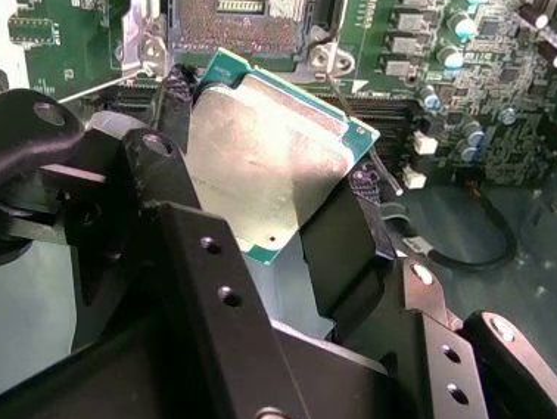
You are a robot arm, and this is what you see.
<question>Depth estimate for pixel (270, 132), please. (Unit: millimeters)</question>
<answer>147 millimeters</answer>
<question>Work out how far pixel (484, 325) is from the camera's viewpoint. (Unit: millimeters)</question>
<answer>116 millimeters</answer>
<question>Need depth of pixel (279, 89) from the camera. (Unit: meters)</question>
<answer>0.146 meters</answer>
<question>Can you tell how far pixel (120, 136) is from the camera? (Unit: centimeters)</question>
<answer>11.8 centimeters</answer>
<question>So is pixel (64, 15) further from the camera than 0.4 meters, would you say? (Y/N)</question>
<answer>N</answer>
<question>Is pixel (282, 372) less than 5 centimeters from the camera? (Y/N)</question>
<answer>N</answer>
